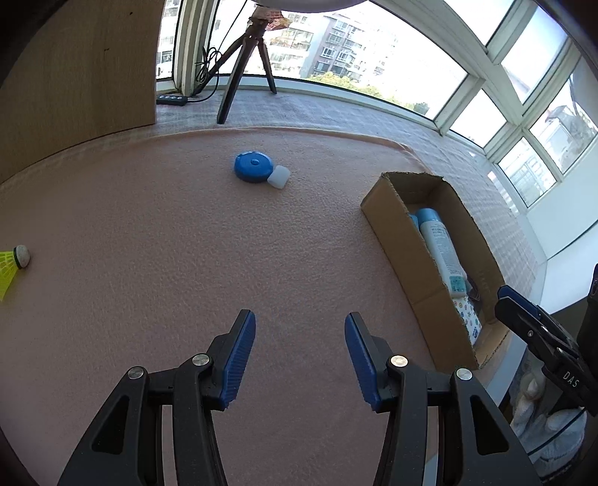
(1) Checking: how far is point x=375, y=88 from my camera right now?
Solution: Around 53.9 centimetres.
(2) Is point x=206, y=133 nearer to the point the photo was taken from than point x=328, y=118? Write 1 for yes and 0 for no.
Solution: 1
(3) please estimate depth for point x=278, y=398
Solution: Around 16.6 centimetres.
